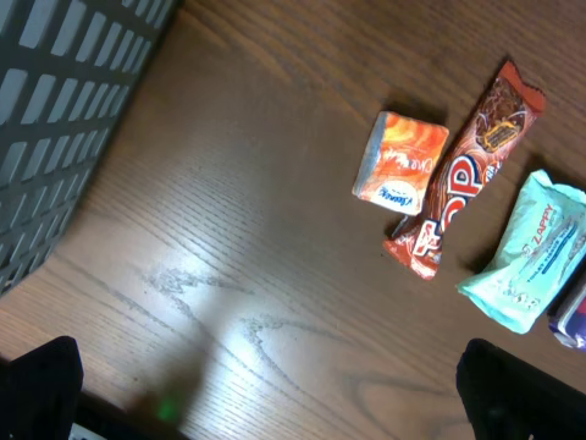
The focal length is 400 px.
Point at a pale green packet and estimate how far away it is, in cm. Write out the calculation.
Pixel: (558, 218)
Edges: (491, 316), (574, 189)
Size in the image = √((574 − 491)² + (316 − 189)²) = 152 px
True size ≈ 12.3 cm
Distance = focal length × true size / size in the image = 400 × 12.3 / 152 = 32.4 cm
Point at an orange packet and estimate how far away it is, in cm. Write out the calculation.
Pixel: (405, 142)
Edges: (383, 207), (414, 119)
Size in the image = √((414 − 383)² + (207 − 119)²) = 93 px
True size ≈ 7.2 cm
Distance = focal length × true size / size in the image = 400 × 7.2 / 93 = 31.0 cm
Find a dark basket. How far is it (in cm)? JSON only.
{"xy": [7, 75], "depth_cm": 16.5}
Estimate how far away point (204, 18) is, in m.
0.330
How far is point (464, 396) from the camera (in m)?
0.094
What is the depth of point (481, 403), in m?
0.086
